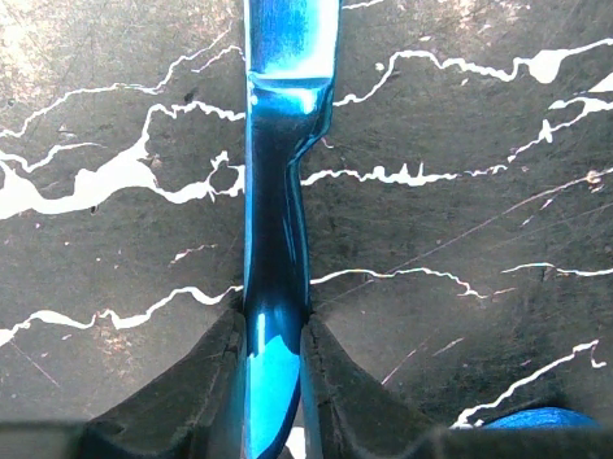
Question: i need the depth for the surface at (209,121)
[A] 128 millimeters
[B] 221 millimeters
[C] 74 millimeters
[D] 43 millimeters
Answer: A

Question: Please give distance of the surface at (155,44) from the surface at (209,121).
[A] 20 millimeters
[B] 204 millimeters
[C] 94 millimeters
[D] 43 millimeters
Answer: A

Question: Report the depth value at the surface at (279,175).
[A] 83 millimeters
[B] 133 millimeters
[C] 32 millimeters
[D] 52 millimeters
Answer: B

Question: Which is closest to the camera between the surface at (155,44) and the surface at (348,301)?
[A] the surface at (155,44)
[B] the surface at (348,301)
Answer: A

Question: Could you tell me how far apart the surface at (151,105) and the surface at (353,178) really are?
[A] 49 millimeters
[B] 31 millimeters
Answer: A

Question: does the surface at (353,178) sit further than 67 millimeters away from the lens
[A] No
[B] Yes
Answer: B

